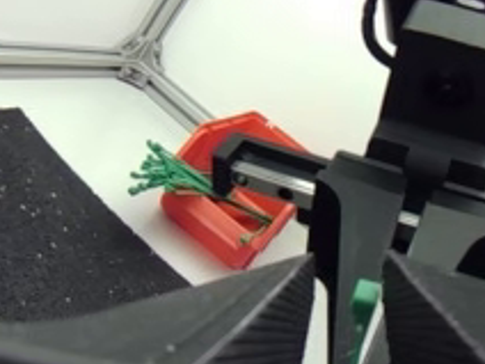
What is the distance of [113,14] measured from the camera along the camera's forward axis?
84.1 centimetres

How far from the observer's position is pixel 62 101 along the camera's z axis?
0.719m

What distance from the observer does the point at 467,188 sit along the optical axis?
177mm

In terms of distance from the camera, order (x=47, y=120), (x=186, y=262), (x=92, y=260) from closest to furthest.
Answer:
1. (x=92, y=260)
2. (x=186, y=262)
3. (x=47, y=120)

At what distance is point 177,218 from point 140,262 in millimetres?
116

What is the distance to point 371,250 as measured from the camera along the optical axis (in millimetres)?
156

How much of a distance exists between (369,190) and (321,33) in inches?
27.99

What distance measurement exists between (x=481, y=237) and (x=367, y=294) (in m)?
0.064

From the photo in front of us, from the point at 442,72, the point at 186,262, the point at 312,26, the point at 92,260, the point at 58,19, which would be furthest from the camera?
the point at 312,26

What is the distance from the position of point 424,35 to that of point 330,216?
7.0cm

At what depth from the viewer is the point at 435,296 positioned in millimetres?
69

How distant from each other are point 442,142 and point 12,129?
1.686ft

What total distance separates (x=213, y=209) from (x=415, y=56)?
0.429 meters

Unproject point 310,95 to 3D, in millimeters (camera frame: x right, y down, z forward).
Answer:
(112, -146, 857)

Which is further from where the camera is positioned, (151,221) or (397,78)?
(151,221)

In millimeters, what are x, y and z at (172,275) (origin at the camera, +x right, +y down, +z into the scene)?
(-75, 98, 535)

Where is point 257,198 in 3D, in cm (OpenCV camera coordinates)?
(2.2, 2.4, 79.0)

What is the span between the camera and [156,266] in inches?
20.96

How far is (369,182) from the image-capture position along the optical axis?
18.0cm

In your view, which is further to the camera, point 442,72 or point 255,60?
point 255,60

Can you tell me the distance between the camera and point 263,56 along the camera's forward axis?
2.876 feet

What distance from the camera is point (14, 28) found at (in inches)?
26.60
